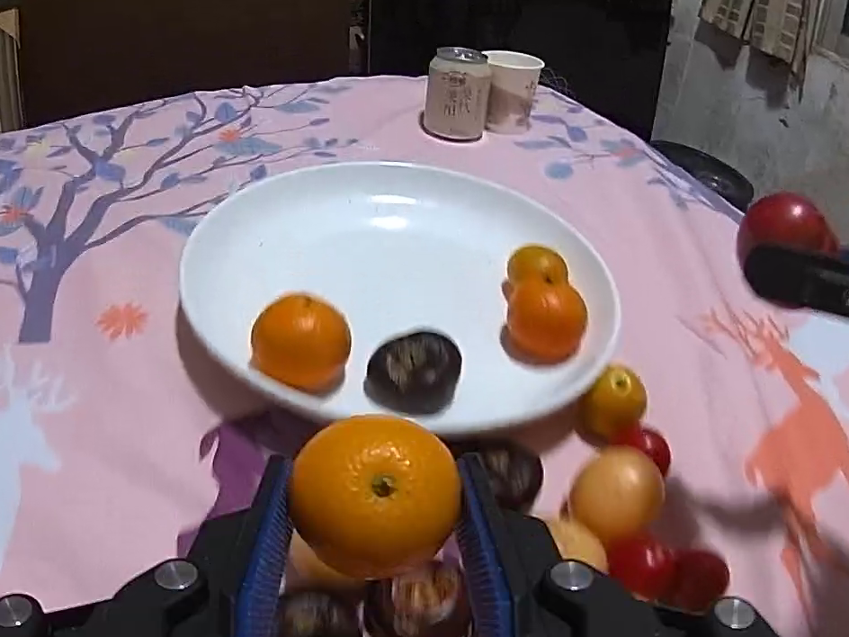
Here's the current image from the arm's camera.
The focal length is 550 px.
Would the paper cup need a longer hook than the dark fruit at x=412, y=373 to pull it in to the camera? Yes.
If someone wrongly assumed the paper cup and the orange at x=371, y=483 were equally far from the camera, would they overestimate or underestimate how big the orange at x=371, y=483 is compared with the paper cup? Overestimate.
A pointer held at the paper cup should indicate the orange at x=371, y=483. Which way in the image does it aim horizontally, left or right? Left.
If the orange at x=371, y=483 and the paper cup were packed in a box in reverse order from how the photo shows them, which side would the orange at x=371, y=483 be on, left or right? Right.
